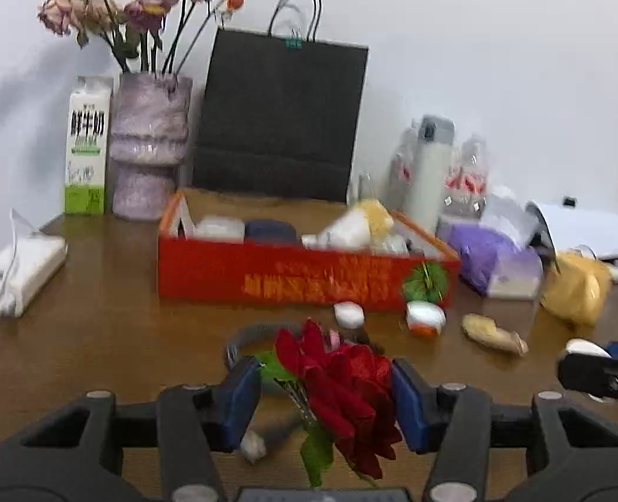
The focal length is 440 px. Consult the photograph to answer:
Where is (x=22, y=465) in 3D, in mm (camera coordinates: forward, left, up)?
(58, 50, -37)

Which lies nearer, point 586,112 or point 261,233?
point 261,233

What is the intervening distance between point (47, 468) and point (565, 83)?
3.441 feet

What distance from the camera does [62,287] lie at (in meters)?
0.423

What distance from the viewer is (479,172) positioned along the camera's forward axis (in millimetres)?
810

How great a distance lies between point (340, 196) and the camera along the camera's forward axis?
71.7 cm

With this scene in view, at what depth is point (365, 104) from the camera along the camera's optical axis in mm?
780

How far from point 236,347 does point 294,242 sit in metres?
0.243

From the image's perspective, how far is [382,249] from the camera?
0.575 m

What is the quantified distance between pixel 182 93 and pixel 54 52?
0.299 metres

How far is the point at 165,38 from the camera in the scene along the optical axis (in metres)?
0.610

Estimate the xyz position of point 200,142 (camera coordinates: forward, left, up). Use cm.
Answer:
(66.8, 17.1, 17.0)

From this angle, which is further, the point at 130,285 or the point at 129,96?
the point at 129,96

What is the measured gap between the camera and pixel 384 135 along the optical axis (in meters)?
0.804

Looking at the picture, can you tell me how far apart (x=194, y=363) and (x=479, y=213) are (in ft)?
2.206

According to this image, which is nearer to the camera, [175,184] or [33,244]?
[33,244]

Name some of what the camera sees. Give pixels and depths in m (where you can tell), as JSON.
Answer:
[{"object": "red artificial flower", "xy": [348, 395]}, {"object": "disc", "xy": [586, 349]}, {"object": "wooden table", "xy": [94, 336], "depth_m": 0.346}]

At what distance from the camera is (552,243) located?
2.545 feet
